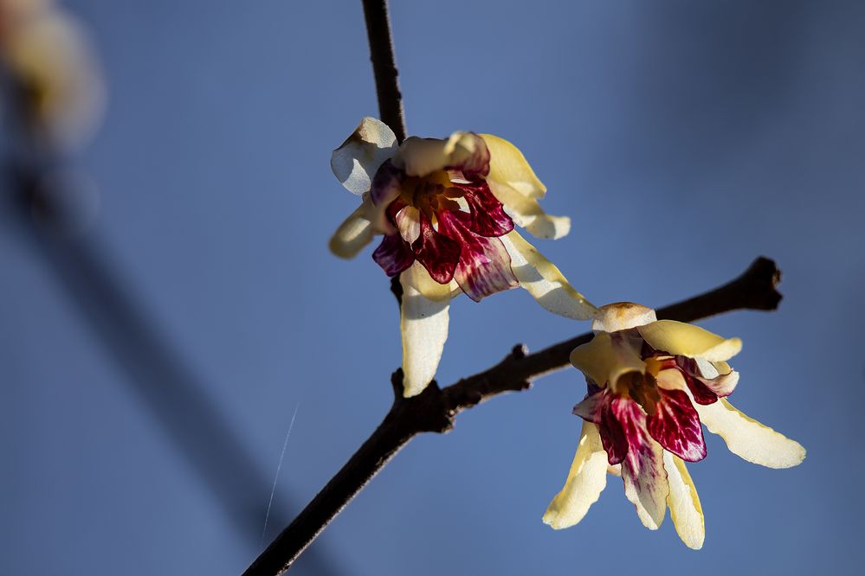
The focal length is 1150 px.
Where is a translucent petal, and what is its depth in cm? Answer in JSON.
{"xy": [421, 335], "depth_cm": 10.1}
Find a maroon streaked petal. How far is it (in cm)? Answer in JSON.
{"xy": [641, 463], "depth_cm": 10.4}
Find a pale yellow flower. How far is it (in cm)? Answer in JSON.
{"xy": [447, 229], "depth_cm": 10.8}
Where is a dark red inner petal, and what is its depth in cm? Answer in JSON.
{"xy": [477, 258], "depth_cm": 10.6}
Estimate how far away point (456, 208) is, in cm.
10.8
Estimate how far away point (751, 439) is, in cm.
10.3
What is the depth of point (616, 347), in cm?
9.9
